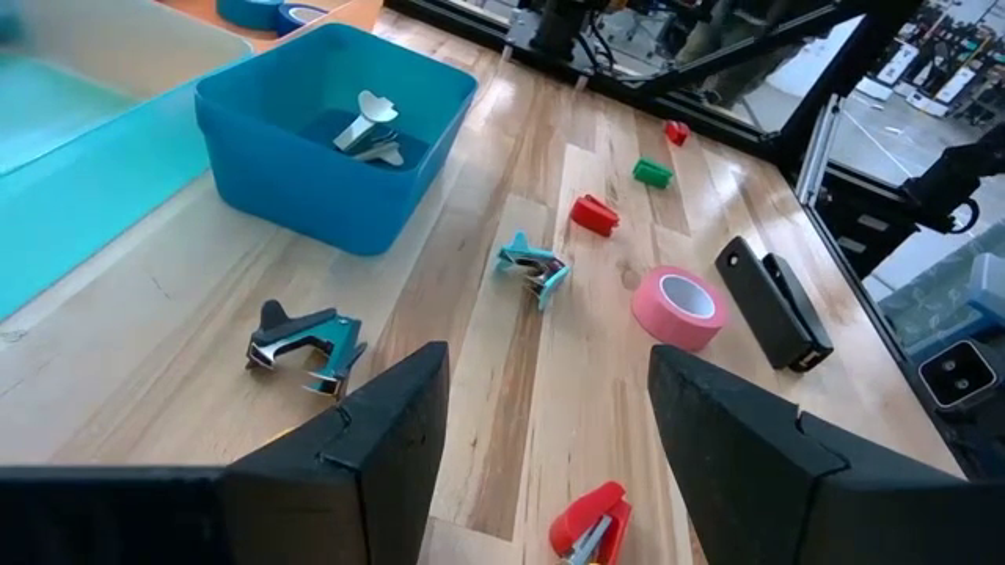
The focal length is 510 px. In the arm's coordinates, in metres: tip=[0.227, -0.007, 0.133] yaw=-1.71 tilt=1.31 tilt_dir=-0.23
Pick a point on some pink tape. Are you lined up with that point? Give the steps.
Pink tape: pixel (679, 306)
Where the gripper would land if lowered vertically: below the image
Error right in the image ≈ 0.152 m
Error up in the image ≈ 0.205 m
Image right, in the arm's axes = (cos(yaw), sin(yaw)) = (cos(-1.71), sin(-1.71)) = (-0.139, -0.990)
Image up, in the arm's axes = (-sin(yaw), cos(yaw)) = (0.990, -0.139)
Move = error right · image right + error up · image up = 0.152 · (-0.139, -0.990) + 0.205 · (0.990, -0.139) = (0.182, -0.179) m
Target = tip + move = (0.227, -0.007) + (0.182, -0.179) = (0.409, -0.186) m
Distance to move = √(0.182² + (-0.179)²) = 0.255 m
Lined up (within 0.02 m)? 0.255 ≥ 0.02, so no
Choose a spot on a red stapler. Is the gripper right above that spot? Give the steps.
Red stapler: pixel (594, 217)
Where the gripper would land if lowered vertically: below the image
Error right in the image ≈ 0.098 m
Error up in the image ≈ 0.297 m
Image right, in the arm's axes = (cos(yaw), sin(yaw)) = (cos(-1.71), sin(-1.71)) = (-0.139, -0.990)
Image up, in the arm's axes = (-sin(yaw), cos(yaw)) = (0.990, -0.139)
Move = error right · image right + error up · image up = 0.098 · (-0.139, -0.990) + 0.297 · (0.990, -0.139) = (0.280, -0.138) m
Target = tip + move = (0.227, -0.007) + (0.280, -0.138) = (0.507, -0.145) m
Distance to move = √(0.280² + (-0.138)²) = 0.312 m
Lined up (within 0.02 m)? 0.312 ≥ 0.02, so no
